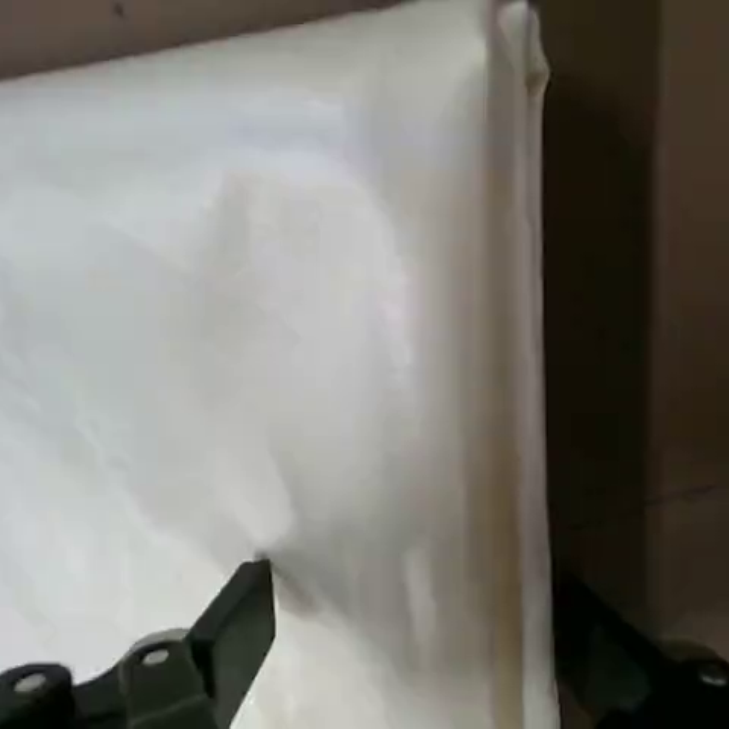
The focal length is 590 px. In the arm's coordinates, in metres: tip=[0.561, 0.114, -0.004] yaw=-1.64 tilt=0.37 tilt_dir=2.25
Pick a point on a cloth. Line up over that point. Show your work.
Cloth: pixel (252, 254)
Going straight down, the gripper lands at: (419, 573)
Offset right in the picture ≈ -0.018 m
Offset up in the picture ≈ 0.088 m
Picture right, in the arm's axes = (cos(yaw), sin(yaw)) = (cos(-1.64), sin(-1.64)) = (-0.069, -0.998)
Picture up, in the arm's axes = (-sin(yaw), cos(yaw)) = (0.998, -0.069)
Move = offset right * picture right + offset up * picture up = -0.018 * (-0.069, -0.998) + 0.088 * (0.998, -0.069) = (0.089, 0.012) m
Goal = tip + move = (0.561, 0.114) + (0.089, 0.012) = (0.650, 0.126) m
Length of the move = sqrt(0.089^2 + 0.012^2) = 0.090 m
Lined up to begin with (within 0.02 m)? 0.090 >= 0.02, so no
